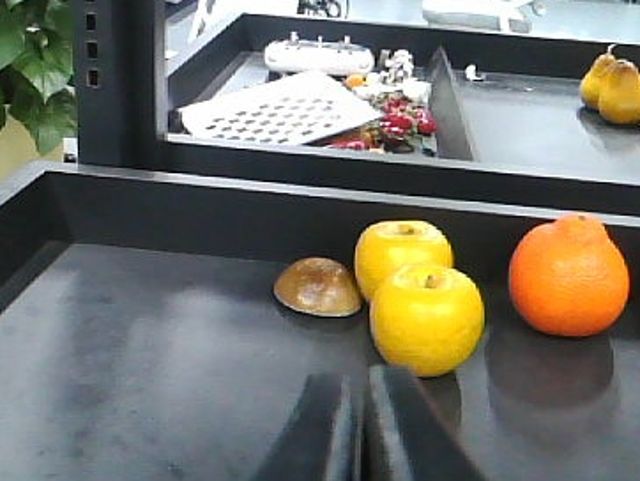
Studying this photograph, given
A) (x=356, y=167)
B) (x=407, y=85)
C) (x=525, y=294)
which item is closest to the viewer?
(x=525, y=294)

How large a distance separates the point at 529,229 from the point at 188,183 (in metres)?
0.321

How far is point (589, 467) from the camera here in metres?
0.586

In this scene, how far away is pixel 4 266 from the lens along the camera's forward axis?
784 millimetres

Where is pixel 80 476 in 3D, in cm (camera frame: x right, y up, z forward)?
(-15.0, -14.8, 56.7)

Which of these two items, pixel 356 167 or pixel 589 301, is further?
pixel 356 167

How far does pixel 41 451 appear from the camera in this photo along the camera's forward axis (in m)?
0.587

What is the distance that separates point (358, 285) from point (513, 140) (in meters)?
0.543

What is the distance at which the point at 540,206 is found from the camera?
0.902 meters

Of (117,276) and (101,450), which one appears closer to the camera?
(101,450)

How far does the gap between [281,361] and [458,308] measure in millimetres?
146

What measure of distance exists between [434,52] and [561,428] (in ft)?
3.446

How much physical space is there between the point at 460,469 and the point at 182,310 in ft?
2.244

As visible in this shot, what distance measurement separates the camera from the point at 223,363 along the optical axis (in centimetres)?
68.8

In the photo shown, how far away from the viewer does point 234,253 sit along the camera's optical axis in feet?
2.810

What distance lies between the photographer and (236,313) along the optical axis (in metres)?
0.760

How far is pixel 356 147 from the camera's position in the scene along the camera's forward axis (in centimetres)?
108.4

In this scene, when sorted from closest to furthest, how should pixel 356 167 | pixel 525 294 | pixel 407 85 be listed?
pixel 525 294 < pixel 356 167 < pixel 407 85

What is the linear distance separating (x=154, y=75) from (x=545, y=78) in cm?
88.3

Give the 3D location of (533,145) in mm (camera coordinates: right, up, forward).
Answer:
(298, 132, 1212)

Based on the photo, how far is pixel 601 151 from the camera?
47.18 inches

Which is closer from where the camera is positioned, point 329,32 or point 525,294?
point 525,294

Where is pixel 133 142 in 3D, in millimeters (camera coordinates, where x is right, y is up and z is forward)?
(-190, 100, 906)
